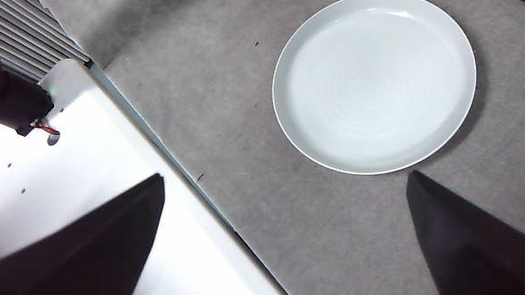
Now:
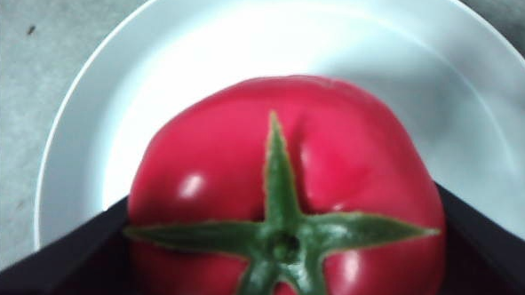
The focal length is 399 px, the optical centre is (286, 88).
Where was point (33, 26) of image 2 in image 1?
[257, 42]
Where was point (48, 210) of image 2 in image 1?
[275, 92]
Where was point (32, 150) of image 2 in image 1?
[259, 85]
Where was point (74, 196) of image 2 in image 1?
[283, 90]
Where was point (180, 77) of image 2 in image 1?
[320, 45]
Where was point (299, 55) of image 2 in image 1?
[365, 30]
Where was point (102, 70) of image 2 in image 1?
[293, 44]
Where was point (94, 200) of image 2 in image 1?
[290, 92]
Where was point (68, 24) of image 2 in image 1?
[272, 38]
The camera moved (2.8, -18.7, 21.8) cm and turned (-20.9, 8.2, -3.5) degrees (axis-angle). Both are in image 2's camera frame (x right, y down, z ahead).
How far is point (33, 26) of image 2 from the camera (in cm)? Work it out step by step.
In image 1: (257, 42)
Lens distortion: small
Without the rotation = (257, 42) rotated by (20.9, -8.2, 3.5) degrees = (199, -127)
Parallax in x = 199 − 33 = 166 px
Pixels from centre = 199 − 286 = -87 px
Depth = (focal length × move right − pixels from centre × move ahead) / parallax = (399 × 2.8 − (-87) × 21.8) / 166 = (1117.2 − (-1896.6)) / 166 = 3013.8 / 166 = 18.2 cm
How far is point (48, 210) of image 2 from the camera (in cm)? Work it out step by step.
In image 1: (275, 92)
Lens distortion: small
Without the rotation = (275, 92) rotated by (20.9, -8.2, 3.5) degrees = (218, -64)
Parallax in y = -64 − 210 = -274 px
Pixels from centre = -64 − 88 = -152 px
Depth = (focal length × move down − pixels from centre × move ahead) / parallax = (399 × (-18.7) − (-152) × 21.8) / (-274) = (-7461.3 − (-3313.6)) / (-274) = -4147.7 / (-274) = 15.1 cm
